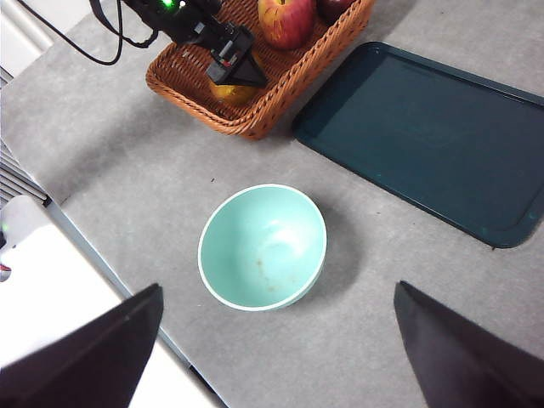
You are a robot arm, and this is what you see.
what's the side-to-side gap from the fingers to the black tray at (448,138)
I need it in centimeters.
17 cm right.
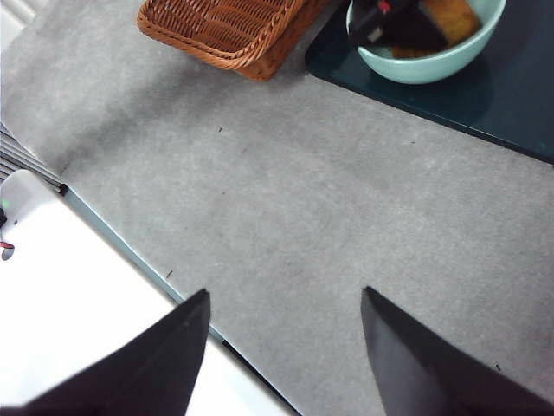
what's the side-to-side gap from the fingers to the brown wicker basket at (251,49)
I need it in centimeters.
3 cm left.
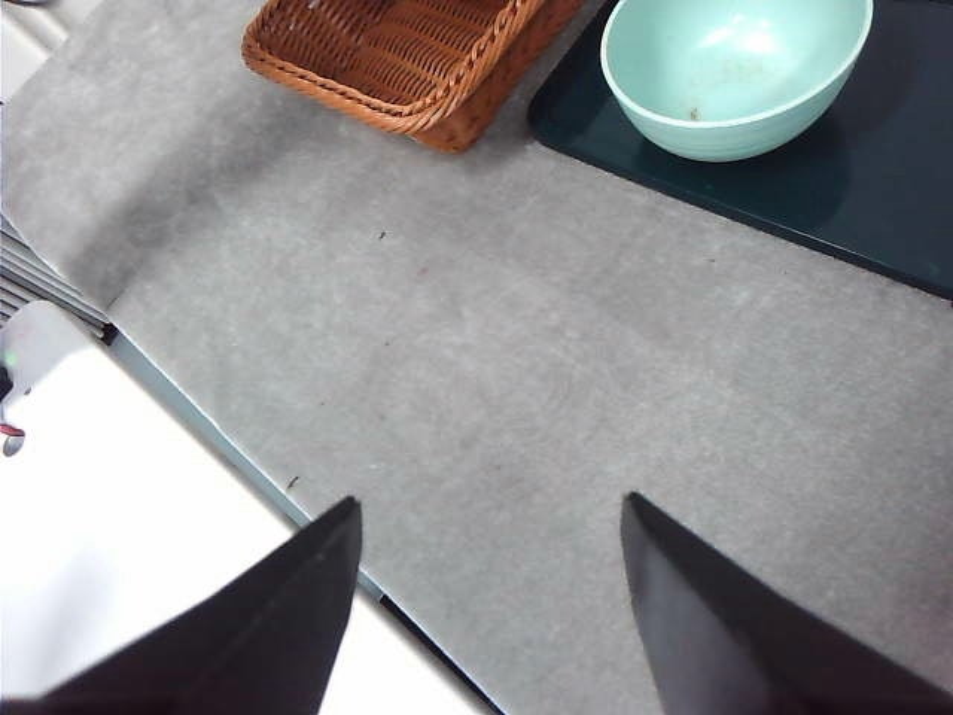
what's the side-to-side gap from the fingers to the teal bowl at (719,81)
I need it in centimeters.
13 cm right.
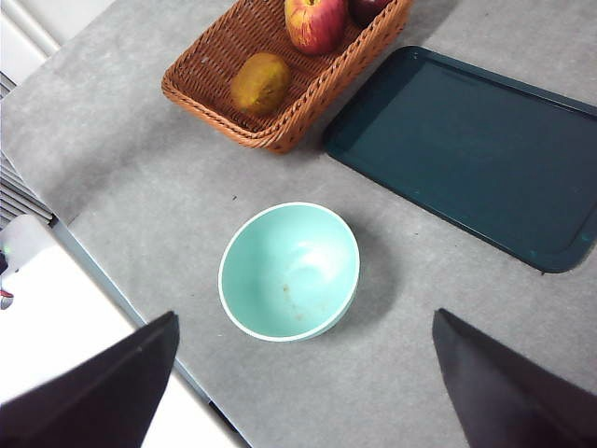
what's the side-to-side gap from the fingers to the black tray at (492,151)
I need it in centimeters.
17 cm right.
